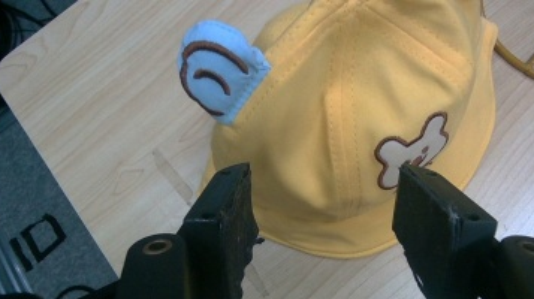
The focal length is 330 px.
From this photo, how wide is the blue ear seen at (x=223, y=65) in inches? About 1.4 inches.
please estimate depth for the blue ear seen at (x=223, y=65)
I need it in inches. About 5.4 inches.
